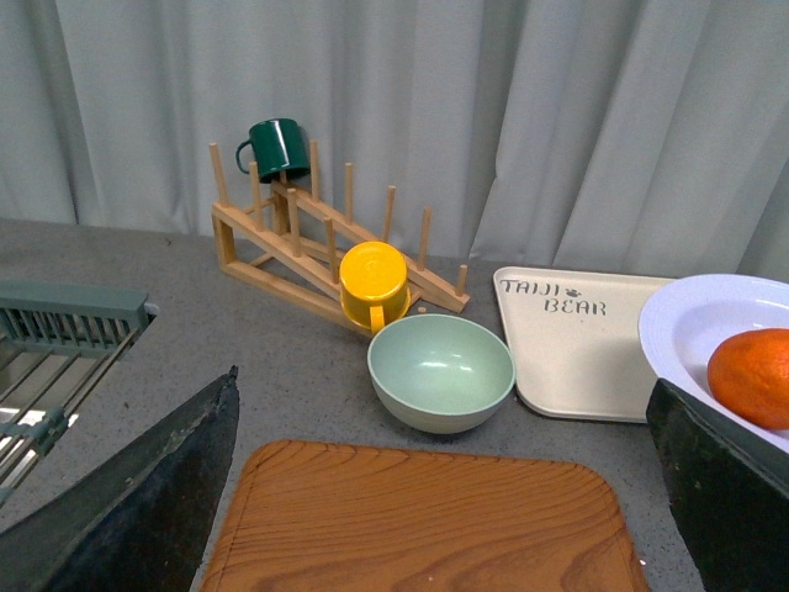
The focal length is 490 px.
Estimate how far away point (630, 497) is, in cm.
41.4
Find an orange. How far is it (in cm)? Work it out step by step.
Pixel: (748, 364)
Edge pixels: (748, 332), (748, 419)
Size in pixels = 419 - 332 = 87 px
True size ≈ 7.0 cm
Distance = focal length × true size / size in pixels = 490 × 7.0 / 87 = 39.4 cm
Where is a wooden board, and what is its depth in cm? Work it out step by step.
Pixel: (327, 517)
Edge pixels: (227, 516), (621, 516)
Size in pixels = 621 - 227 = 394 px
True size ≈ 30.6 cm
Distance = focal length × true size / size in pixels = 490 × 30.6 / 394 = 38.1 cm
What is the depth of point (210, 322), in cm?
57.9
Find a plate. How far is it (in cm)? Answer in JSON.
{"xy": [694, 313], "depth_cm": 45.2}
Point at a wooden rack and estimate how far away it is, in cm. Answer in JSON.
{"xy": [273, 237], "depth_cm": 59.5}
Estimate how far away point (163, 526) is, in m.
0.073
